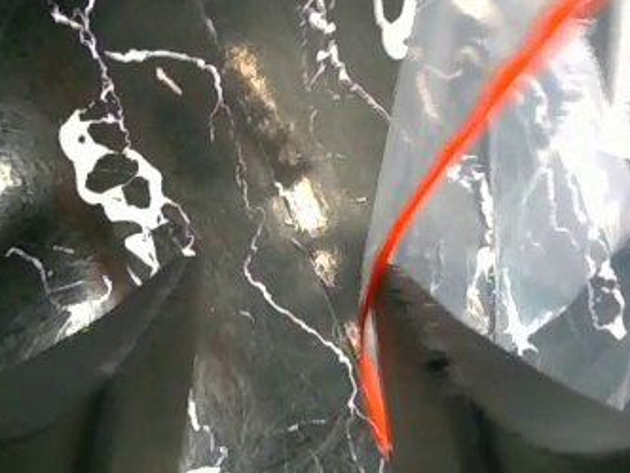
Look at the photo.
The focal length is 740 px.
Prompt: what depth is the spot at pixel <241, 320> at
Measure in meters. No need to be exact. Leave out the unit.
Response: 0.26

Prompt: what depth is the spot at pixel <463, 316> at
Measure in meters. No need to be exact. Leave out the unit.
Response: 0.31

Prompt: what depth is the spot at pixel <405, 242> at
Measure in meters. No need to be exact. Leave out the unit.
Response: 0.29

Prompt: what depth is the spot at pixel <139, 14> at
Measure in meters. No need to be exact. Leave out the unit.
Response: 0.23

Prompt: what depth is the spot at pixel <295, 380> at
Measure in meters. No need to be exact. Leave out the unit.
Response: 0.27

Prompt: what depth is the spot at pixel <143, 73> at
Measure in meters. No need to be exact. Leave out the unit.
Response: 0.23

